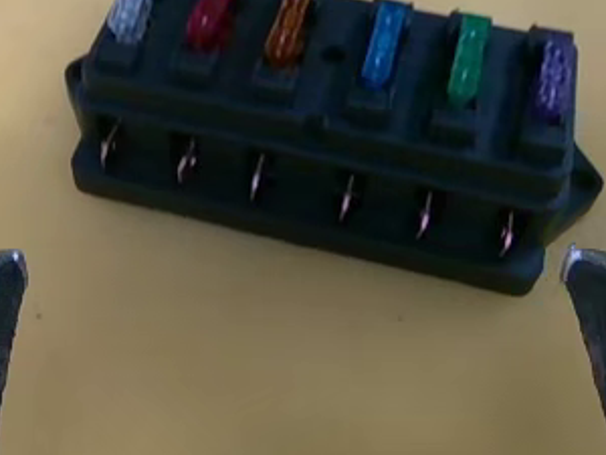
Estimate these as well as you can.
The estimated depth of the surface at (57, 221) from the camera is 15.9 cm.
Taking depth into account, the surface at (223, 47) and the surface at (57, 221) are 4.9 cm apart.
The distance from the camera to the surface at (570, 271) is 11.0 cm.
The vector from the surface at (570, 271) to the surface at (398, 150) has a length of 4.3 cm.
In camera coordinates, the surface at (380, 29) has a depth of 14.7 cm.
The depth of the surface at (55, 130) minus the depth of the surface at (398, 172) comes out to 2.4 cm.
